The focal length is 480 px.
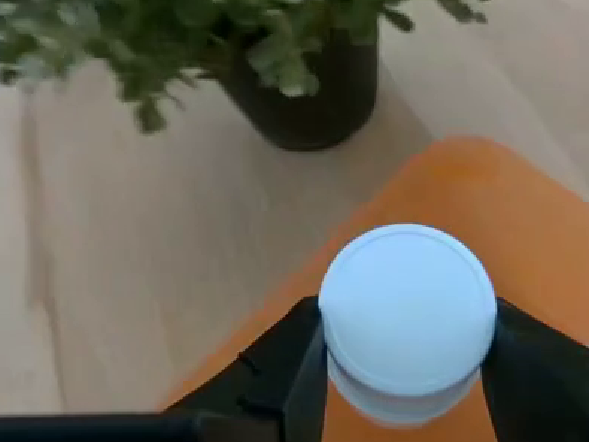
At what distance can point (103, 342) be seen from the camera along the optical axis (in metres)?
0.216

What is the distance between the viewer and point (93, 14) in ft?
0.324

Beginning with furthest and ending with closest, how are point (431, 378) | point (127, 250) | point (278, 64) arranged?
point (127, 250) > point (278, 64) > point (431, 378)

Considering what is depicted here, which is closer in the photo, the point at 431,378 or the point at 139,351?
the point at 431,378

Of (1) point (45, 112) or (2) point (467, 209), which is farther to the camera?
(1) point (45, 112)

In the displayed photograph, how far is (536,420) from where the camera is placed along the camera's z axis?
0.225ft

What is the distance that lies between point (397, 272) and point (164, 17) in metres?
0.072

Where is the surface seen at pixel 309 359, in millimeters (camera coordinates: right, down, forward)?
(3, 22, 76)

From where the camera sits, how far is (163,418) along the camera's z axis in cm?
3.6

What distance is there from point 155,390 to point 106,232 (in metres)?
0.084

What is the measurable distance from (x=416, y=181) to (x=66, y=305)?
0.168 m

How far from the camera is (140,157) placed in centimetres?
26.0

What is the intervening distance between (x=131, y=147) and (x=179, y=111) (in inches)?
1.23

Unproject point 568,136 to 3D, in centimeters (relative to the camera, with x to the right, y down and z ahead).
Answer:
(12.0, -3.7, 19.8)

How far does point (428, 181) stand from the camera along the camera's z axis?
0.207m

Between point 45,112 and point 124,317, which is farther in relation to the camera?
point 45,112

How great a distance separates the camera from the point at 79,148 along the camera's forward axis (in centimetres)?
27.5

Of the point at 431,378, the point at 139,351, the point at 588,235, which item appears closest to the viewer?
the point at 431,378

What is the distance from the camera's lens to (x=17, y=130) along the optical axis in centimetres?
29.5

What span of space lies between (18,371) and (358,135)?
18.4cm

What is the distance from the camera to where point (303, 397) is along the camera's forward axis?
0.235ft

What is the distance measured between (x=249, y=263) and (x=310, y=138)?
63 mm

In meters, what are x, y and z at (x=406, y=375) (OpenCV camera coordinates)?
(0.021, 0.029, 0.087)
